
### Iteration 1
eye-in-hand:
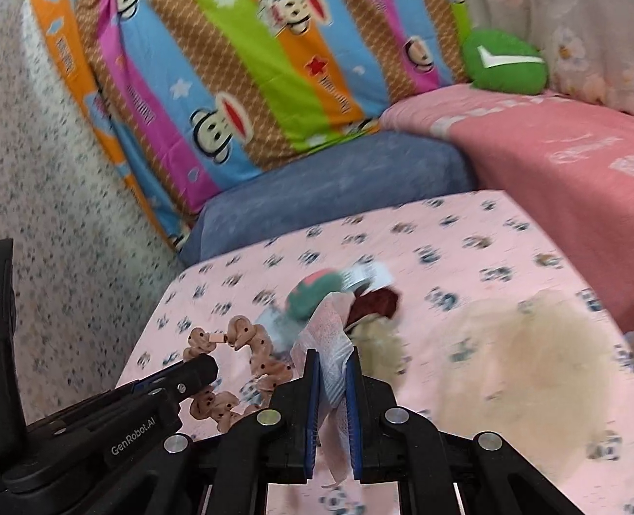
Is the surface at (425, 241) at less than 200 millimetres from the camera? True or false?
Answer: false

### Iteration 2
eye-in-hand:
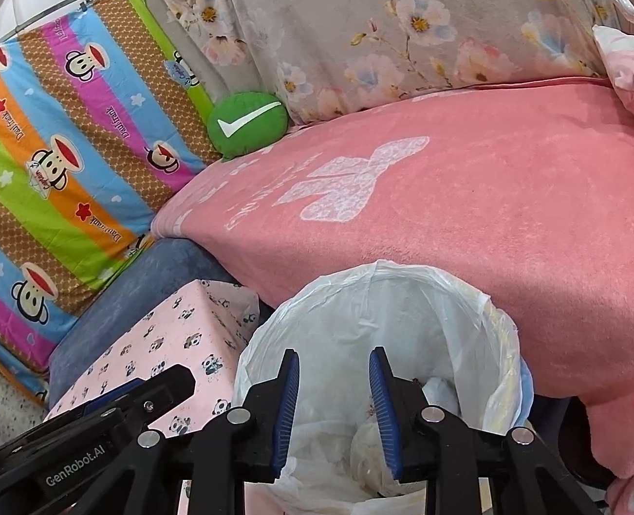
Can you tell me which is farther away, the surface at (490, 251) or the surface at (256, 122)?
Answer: the surface at (256, 122)
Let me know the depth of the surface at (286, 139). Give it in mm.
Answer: 1077 millimetres
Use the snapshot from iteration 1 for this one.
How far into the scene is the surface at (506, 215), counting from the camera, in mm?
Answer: 386 millimetres

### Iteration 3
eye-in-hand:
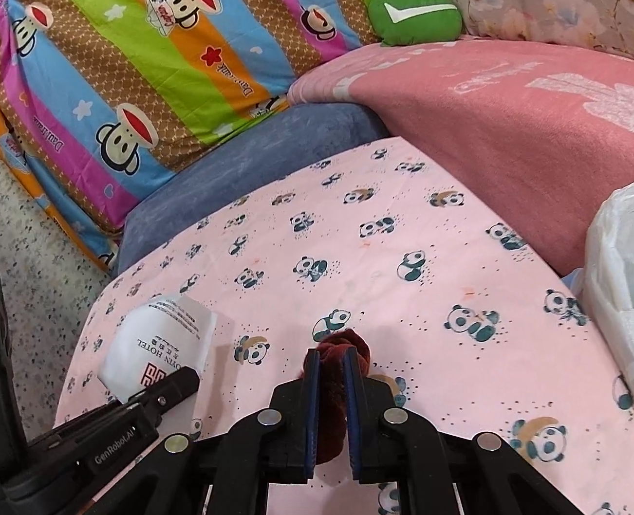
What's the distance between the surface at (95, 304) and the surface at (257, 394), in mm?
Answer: 514 millimetres
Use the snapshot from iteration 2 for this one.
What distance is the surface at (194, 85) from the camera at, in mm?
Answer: 1113 millimetres

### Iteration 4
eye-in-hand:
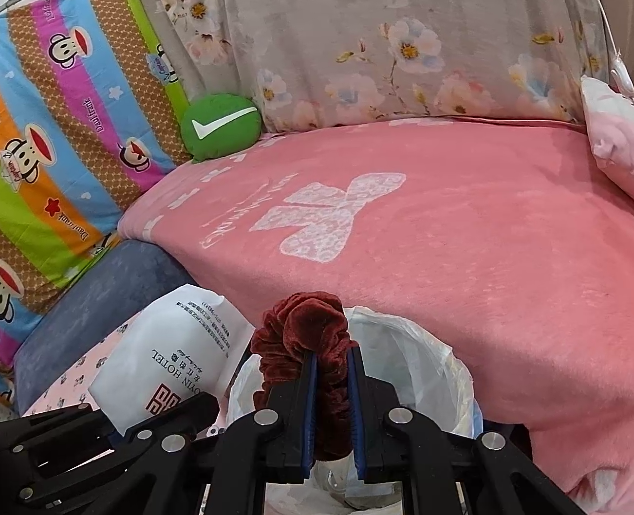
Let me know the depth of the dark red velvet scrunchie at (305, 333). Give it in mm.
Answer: 120 millimetres
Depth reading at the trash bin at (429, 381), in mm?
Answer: 305 millimetres
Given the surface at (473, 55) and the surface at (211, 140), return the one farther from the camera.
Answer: the surface at (211, 140)
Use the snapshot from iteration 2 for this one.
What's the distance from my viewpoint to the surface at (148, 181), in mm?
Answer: 1040 millimetres
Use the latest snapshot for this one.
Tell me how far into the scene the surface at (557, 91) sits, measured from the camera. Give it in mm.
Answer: 497 millimetres
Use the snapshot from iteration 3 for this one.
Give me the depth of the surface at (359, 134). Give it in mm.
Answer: 684 millimetres
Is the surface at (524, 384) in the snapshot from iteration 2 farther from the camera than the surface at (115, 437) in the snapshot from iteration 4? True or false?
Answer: true
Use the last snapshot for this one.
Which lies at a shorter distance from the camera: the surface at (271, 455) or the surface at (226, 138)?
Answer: the surface at (271, 455)
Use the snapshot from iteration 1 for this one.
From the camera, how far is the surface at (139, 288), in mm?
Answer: 767 millimetres
